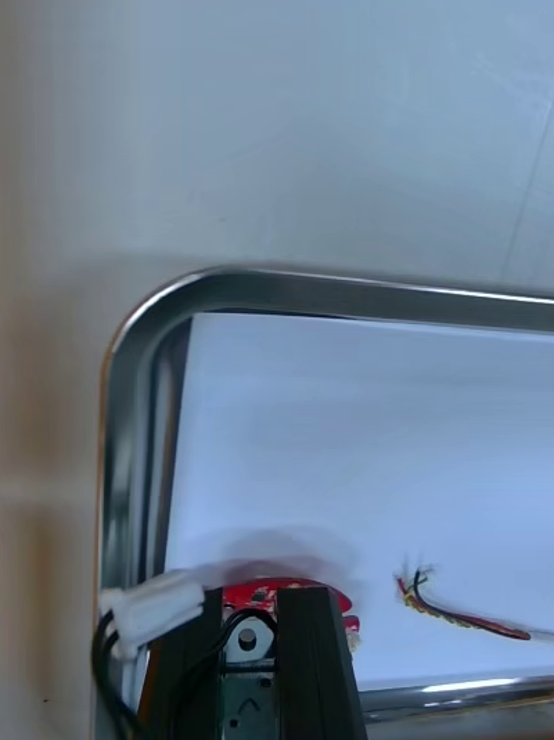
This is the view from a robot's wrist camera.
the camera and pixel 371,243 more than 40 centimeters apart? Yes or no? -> no
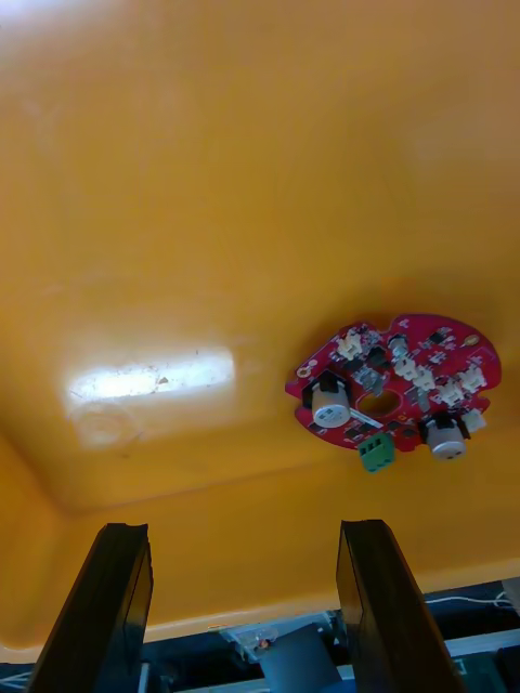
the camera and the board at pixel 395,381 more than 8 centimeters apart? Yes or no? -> yes
